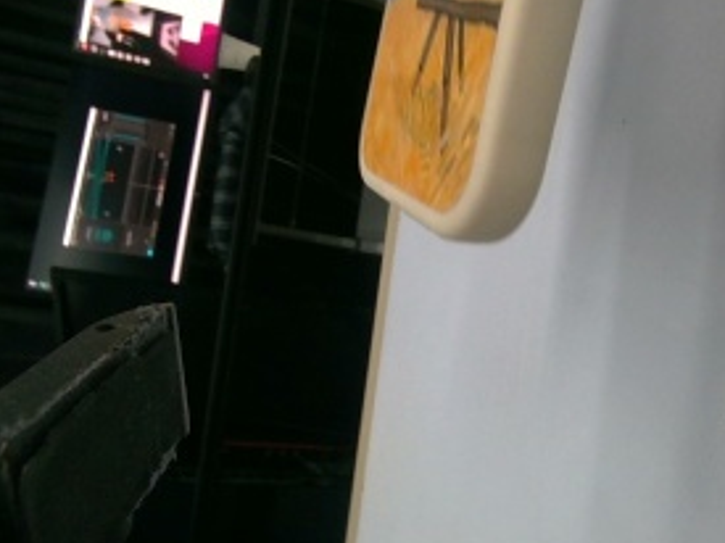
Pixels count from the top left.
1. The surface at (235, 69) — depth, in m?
The camera is 1.630m from the surface at (235, 69).
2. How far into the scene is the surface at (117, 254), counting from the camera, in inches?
Its depth is about 68.8in.
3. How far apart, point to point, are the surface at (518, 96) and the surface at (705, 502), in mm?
Just about 130mm.
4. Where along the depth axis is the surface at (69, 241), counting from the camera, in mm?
Estimated at 1740mm.
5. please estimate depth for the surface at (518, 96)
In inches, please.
About 3.4in from the camera.
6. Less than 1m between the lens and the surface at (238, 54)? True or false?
false
